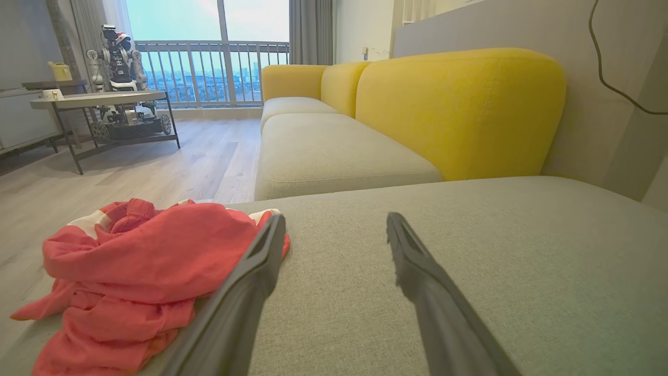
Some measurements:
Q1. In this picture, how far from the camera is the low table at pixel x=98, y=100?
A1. about 150 centimetres

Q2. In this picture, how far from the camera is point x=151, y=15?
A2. about 308 centimetres

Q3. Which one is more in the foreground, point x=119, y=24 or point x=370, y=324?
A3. point x=370, y=324

